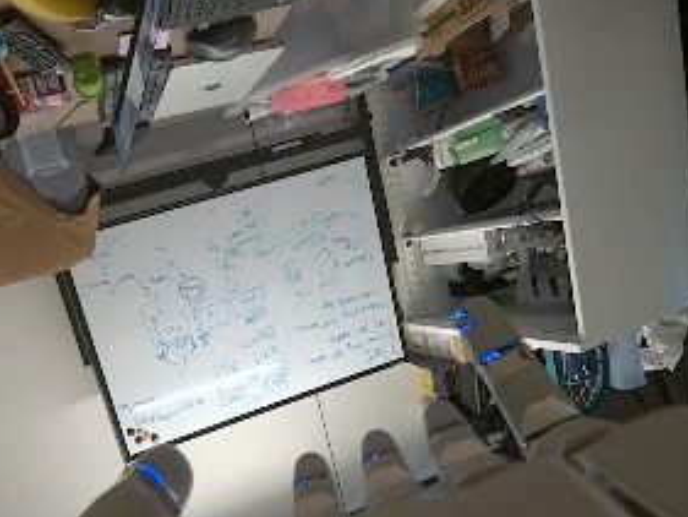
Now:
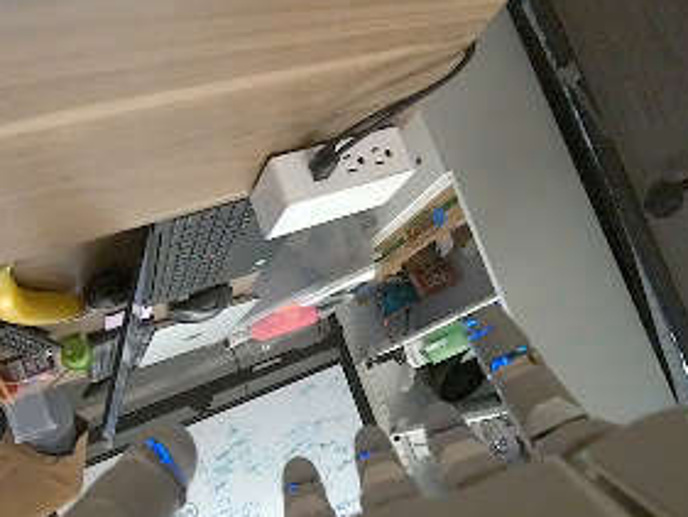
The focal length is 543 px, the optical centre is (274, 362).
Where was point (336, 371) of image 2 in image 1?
[358, 163]
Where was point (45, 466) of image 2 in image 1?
[58, 222]
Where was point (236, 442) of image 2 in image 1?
[248, 225]
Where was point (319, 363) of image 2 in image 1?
[341, 154]
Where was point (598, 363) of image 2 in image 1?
[632, 179]
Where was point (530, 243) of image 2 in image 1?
[594, 29]
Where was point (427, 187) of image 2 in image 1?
out of view
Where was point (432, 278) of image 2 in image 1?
[476, 69]
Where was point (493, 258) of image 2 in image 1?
[549, 42]
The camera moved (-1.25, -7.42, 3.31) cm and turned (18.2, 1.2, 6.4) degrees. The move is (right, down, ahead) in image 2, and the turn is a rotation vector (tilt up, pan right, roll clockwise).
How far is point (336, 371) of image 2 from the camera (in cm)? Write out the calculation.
Match in image 1: (358, 163)
Lens distortion: small, but non-square pixels can throw off triangulation
Estimated depth ≈ 216.9 cm
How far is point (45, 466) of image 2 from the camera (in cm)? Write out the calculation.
Match in image 1: (58, 222)
Lens distortion: small, but non-square pixels can throw off triangulation
Estimated depth ≈ 170.6 cm
